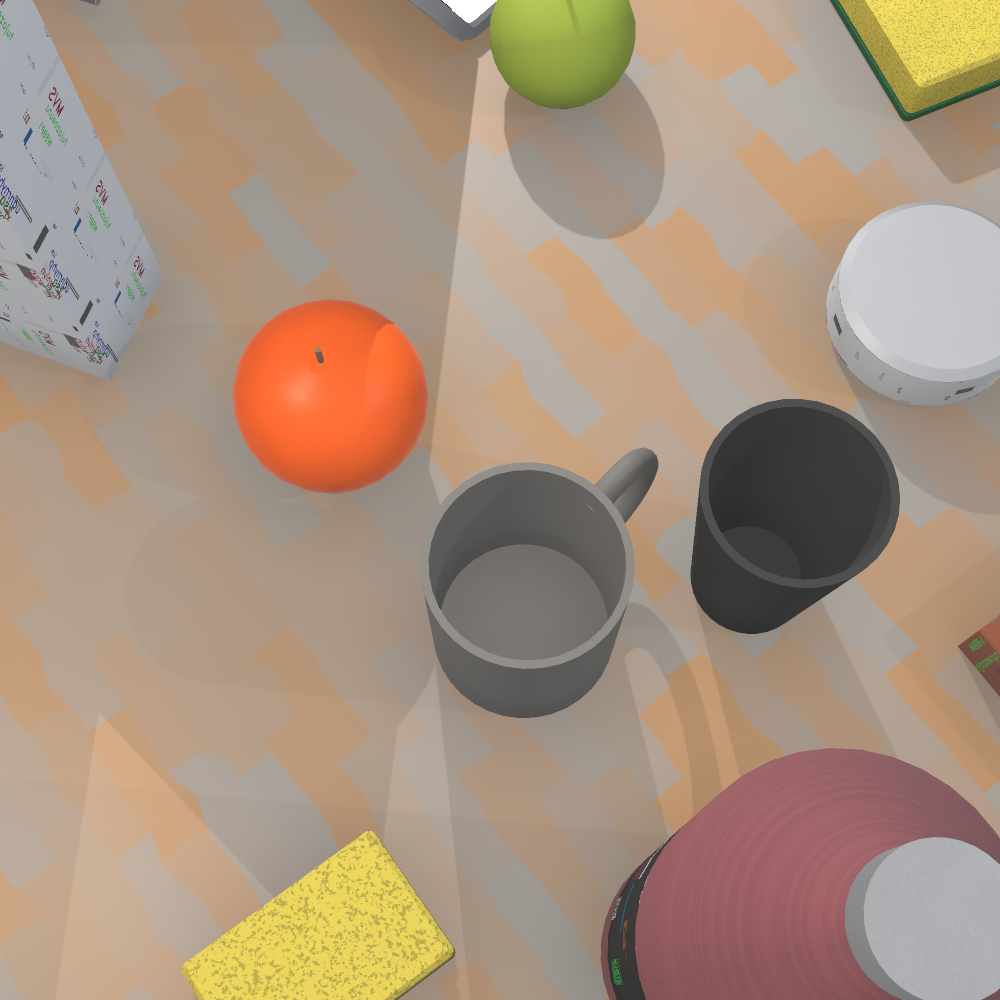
1. Say the depth of the sponge near (328, 937). Measure in centimeters.
54.3 centimeters
2. Give an estimate of the distance between the cup near (788, 512) and the mug near (532, 581). Measure in centimeters.
10.9 centimeters
3. The mug near (532, 581) — depth, in centimeters?
61.0 centimeters
4. Is the gap between the camera and the cup near (788, 512) smaller than 100 centimeters? Return a boolean.
True
5. does the can near (920, 304) exceed 100 centimeters in distance from the camera
Return a boolean.
False
6. Let me know whether the point at (960, 625) is farther from the camera than 80 centimeters. Return a boolean.
False
7. Which of the point at (541, 42) and the point at (704, 894) is at the front, depth-wise?
The point at (704, 894)
8. What's the depth of the point at (992, 651) in this frame, in centimeters?
57.8 centimeters
